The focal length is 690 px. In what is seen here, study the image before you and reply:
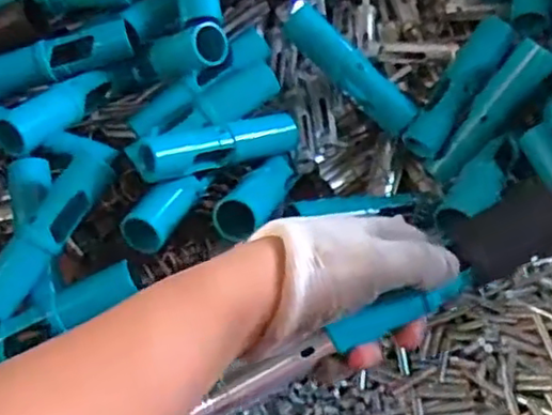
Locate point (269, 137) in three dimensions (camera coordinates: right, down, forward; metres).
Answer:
(-0.005, -0.050, 0.498)

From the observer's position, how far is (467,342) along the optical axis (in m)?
0.400

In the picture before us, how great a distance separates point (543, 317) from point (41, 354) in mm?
272

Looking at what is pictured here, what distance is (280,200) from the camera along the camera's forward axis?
49.3 cm

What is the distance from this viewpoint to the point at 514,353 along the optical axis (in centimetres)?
38.8

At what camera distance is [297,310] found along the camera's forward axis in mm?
316

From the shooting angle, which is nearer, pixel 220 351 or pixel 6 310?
pixel 220 351

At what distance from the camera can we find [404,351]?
395mm

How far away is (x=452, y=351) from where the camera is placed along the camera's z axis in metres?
0.398

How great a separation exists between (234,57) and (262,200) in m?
0.108

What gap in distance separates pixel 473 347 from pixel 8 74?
14.49 inches

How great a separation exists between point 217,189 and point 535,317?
0.701 feet

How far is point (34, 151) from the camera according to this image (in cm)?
49.8

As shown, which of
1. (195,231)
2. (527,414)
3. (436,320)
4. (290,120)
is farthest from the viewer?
(290,120)

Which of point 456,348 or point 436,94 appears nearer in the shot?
point 456,348

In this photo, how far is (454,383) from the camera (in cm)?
38.7

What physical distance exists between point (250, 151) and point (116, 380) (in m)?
0.233

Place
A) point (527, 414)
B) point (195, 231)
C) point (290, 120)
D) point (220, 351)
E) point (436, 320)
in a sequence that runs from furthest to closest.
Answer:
1. point (290, 120)
2. point (195, 231)
3. point (436, 320)
4. point (527, 414)
5. point (220, 351)

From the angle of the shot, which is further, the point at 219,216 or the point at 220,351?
the point at 219,216

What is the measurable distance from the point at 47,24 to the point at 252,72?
15.9 cm

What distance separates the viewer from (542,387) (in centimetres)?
37.8

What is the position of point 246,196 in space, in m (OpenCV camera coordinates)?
(-0.021, -0.008, 0.480)

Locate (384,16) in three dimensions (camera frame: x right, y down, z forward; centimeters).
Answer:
(9.1, -15.9, 57.9)
